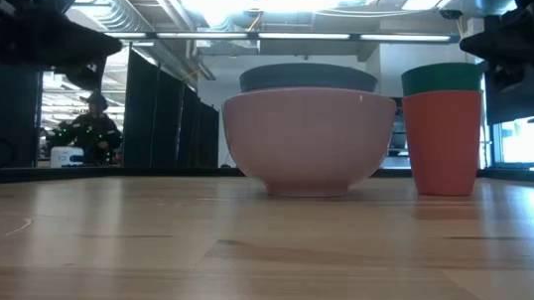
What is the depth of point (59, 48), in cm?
34.2
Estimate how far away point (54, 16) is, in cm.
34.7
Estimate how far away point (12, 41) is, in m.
0.342
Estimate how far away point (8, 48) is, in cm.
34.0
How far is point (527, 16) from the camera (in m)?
0.374
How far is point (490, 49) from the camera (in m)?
0.387
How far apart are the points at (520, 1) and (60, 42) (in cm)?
56.5
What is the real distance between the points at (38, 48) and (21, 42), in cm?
3.1
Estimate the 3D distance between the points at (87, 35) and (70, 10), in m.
0.100
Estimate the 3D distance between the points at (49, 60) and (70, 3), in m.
0.098
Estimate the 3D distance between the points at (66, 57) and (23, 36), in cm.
4.2
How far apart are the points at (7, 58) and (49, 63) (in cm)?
3.9
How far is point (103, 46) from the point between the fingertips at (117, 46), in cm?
1.4
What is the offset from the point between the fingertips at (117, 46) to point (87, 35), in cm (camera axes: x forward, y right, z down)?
-0.9, -2.8, -0.9
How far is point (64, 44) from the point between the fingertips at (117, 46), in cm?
5.2
